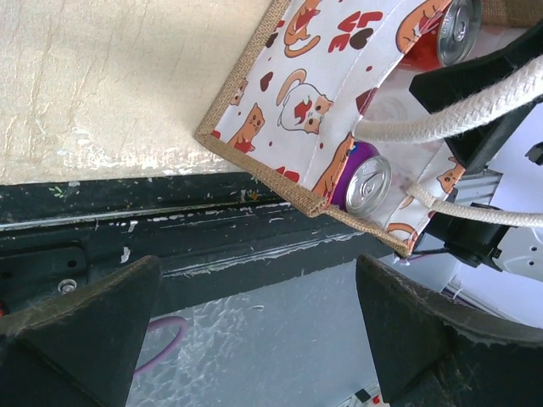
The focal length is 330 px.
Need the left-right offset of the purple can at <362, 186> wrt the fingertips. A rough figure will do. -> Maybe 3in right.
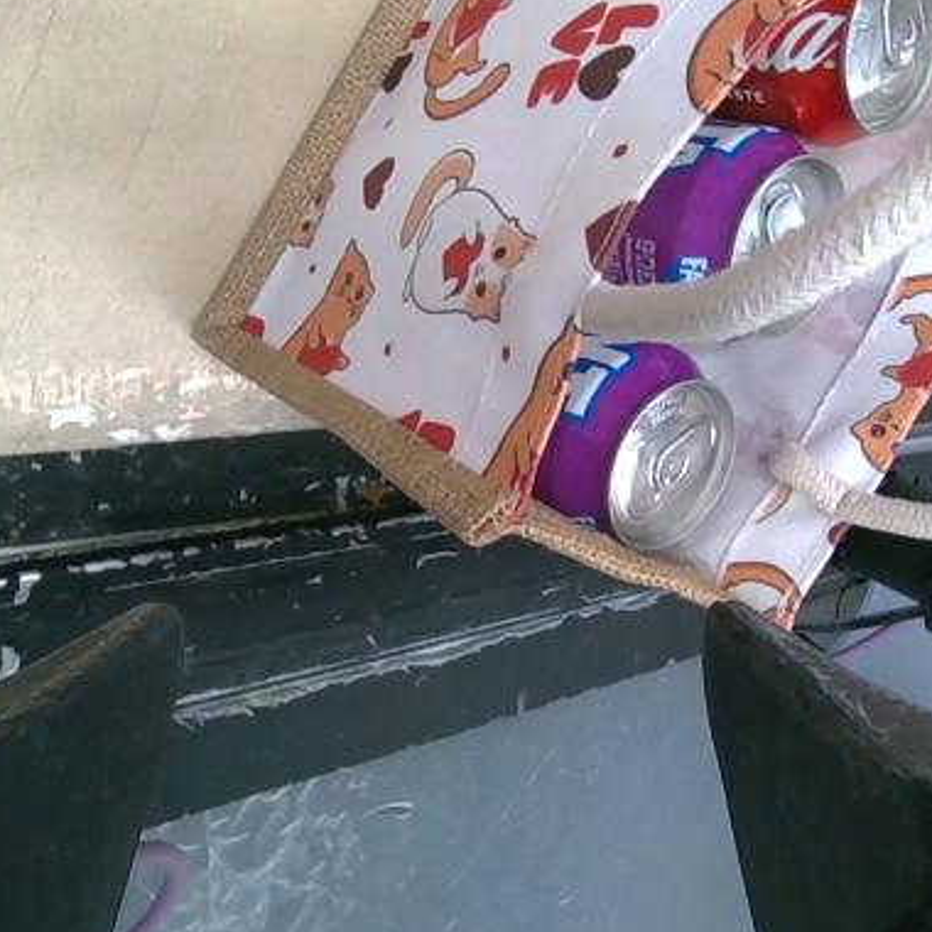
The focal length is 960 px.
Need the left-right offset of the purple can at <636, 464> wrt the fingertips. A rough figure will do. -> Maybe 2in right.
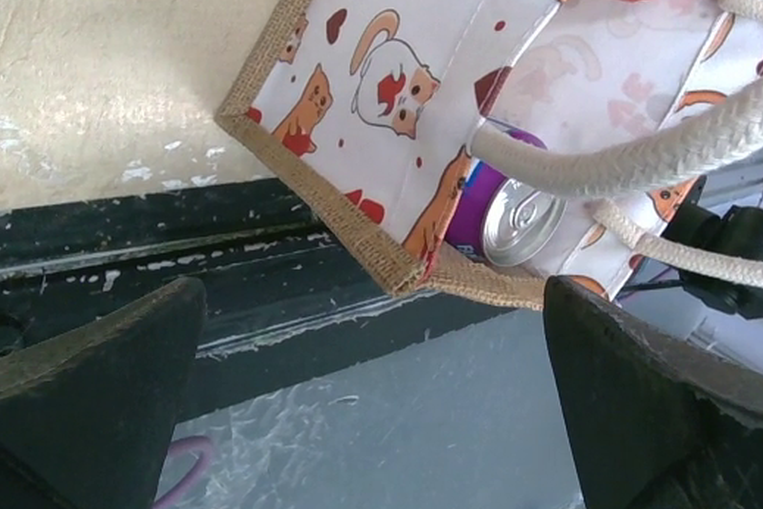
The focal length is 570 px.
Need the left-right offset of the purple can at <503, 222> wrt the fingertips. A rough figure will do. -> Maybe 2in right.
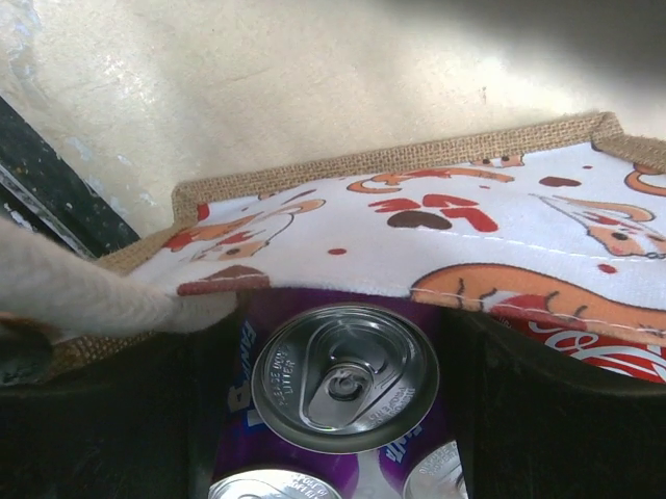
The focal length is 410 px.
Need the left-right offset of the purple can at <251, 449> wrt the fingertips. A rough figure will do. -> Maybe 1in left.
